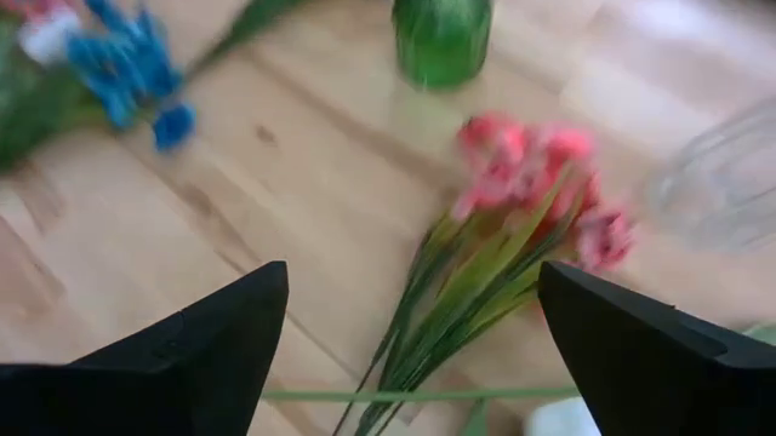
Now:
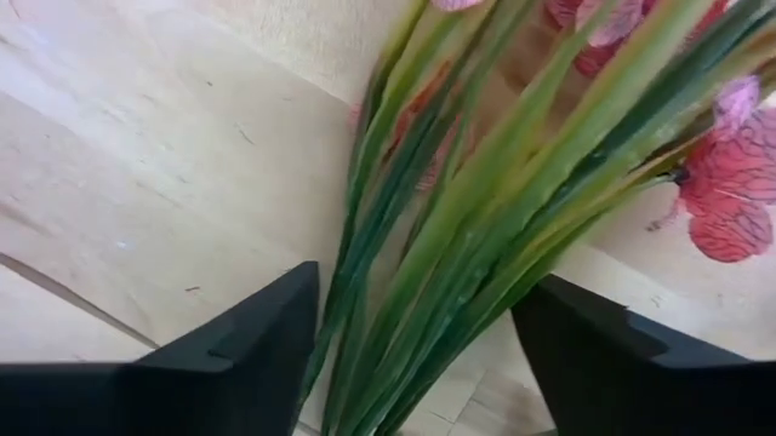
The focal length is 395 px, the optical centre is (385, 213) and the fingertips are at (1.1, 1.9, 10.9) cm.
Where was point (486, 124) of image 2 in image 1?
[469, 254]
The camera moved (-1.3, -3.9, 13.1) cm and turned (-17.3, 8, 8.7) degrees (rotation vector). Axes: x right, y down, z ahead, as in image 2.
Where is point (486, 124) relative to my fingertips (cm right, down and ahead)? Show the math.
Same point in image 1: (469, 254)
Lens distortion: small
Corrected for the turn = (469, 254) rotated by (17.3, -8, -8.7) degrees = (410, 125)
Parallax in x = 410 - 486 = -76 px
Pixels from centre = 410 - 385 = 25 px
Depth = (focal length * move right - pixels from centre * move ahead) / parallax = (395 * (-1.3) - 25 * 13.1) / (-76) = (-513.5 - 327.5) / (-76) = -841 / (-76) = 11.1 cm
Right of the camera = (x - centre x) * depth / focal length = (486 - 385) * 11.1 / 395 = 2.8 cm
Down from the camera = (y - centre y) * depth / focal length = (124 - 213) * 11.1 / 395 = -2.5 cm
From the fingertips = (right, down, depth) - fingertips = (2.8, -2.5, 11.1) - (1.1, 1.9, 10.9) = (1.7, -4.4, 0.2) cm
If I closed now, would that point be between the fingertips? no
